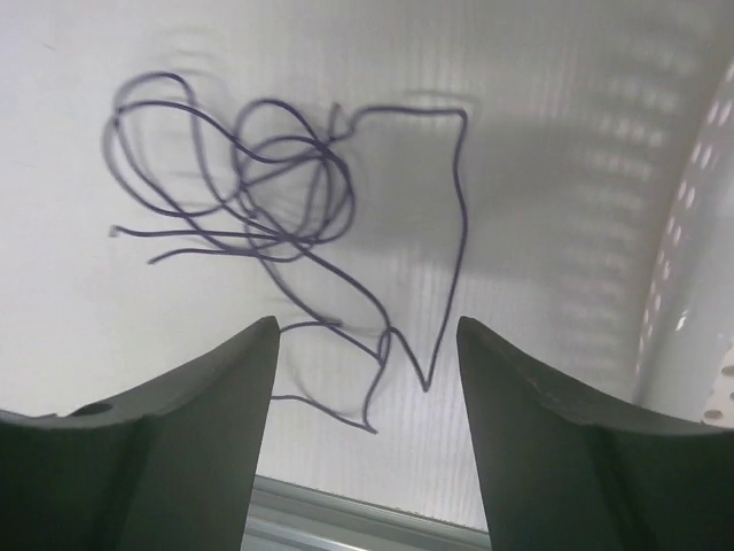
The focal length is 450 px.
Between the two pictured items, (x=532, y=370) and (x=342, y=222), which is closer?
(x=532, y=370)

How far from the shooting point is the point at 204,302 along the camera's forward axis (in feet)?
0.73

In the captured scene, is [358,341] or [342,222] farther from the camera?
[358,341]

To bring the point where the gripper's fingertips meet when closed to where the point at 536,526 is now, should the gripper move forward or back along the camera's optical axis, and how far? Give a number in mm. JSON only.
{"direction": "back", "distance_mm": 70}

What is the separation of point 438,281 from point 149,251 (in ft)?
0.46

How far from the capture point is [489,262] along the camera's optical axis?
0.583ft

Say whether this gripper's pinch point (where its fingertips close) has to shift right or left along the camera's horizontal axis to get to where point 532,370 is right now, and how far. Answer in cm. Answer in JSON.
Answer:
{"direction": "right", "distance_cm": 3.7}

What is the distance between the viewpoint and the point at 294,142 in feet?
0.59

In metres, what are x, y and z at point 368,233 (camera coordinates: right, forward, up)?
(0.000, 0.186, 0.020)

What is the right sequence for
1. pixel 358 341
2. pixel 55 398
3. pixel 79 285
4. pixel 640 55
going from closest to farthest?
pixel 640 55
pixel 358 341
pixel 79 285
pixel 55 398

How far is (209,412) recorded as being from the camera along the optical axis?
8.5 cm

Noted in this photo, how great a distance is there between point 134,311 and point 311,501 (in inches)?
5.80

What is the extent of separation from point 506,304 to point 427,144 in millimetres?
72

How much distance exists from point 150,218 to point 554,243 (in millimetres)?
179

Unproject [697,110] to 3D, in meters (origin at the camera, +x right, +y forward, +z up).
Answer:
(0.105, 0.141, 0.054)

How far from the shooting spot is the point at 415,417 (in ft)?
0.71

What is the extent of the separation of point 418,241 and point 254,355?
0.09 metres

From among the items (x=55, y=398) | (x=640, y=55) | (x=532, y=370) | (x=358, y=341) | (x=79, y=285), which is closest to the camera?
(x=532, y=370)

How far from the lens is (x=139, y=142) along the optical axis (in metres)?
0.20

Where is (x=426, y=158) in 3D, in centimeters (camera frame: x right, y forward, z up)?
(2.2, 16.8, 4.6)

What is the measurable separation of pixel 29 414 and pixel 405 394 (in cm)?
26.5

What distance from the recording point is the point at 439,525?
24.3cm

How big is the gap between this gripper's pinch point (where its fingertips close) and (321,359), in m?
0.07

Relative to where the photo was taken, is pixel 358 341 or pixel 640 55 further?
pixel 358 341

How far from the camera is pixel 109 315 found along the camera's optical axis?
242 millimetres

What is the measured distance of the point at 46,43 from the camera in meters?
0.19

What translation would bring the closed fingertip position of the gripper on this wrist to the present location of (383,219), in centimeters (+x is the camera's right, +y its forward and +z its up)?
(0.8, 3.2, 4.3)
